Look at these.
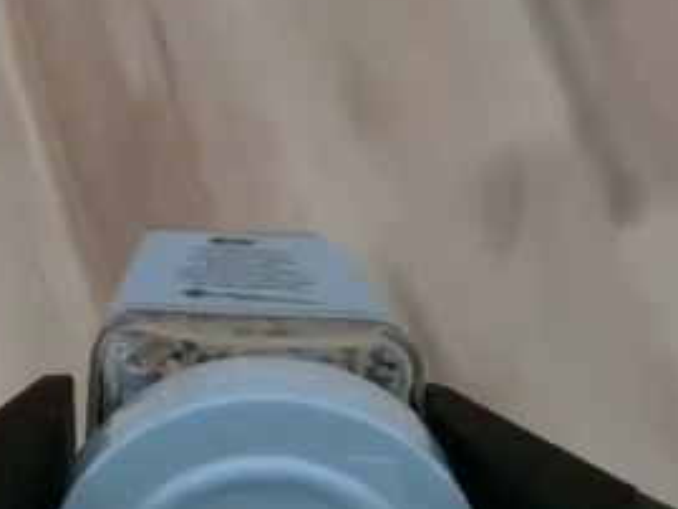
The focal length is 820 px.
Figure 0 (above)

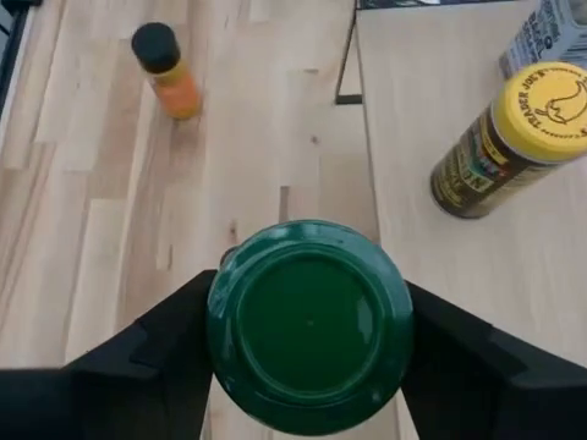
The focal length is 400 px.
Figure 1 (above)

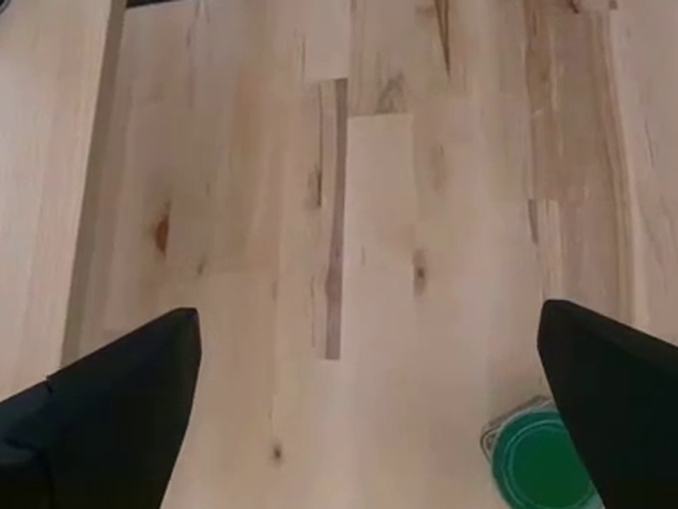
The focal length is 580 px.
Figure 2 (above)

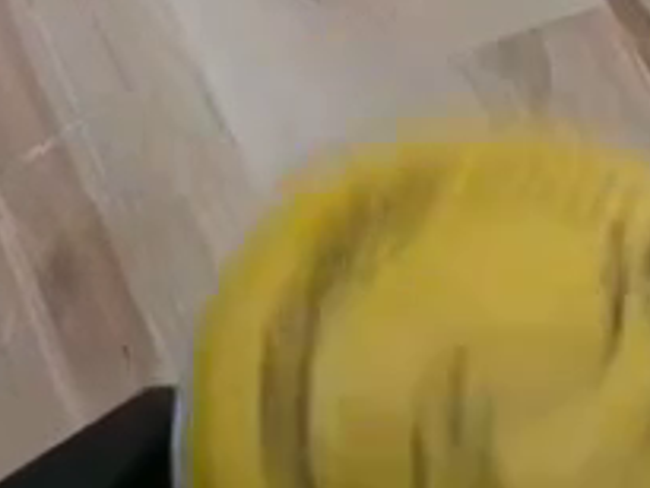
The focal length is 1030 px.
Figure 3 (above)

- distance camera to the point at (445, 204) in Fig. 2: 37 centimetres
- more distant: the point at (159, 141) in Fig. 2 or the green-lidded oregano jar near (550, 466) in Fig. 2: the point at (159, 141) in Fig. 2
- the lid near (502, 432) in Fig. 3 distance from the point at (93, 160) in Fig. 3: 14 centimetres
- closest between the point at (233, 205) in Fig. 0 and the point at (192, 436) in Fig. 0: the point at (192, 436) in Fig. 0
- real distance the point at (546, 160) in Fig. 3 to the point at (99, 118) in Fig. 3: 13 centimetres
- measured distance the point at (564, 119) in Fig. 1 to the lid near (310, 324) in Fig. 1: 17 centimetres
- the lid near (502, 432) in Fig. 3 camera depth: 7 centimetres
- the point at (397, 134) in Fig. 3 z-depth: 21 centimetres
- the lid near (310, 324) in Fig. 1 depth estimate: 8 centimetres
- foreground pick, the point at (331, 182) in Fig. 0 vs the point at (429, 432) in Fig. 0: the point at (429, 432) in Fig. 0
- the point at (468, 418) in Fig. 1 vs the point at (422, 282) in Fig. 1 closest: the point at (468, 418) in Fig. 1
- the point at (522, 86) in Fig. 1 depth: 19 centimetres
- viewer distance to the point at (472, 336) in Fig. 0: 28 centimetres
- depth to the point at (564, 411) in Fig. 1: 5 centimetres
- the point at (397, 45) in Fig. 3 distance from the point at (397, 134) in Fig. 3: 2 centimetres
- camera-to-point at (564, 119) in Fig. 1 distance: 19 centimetres
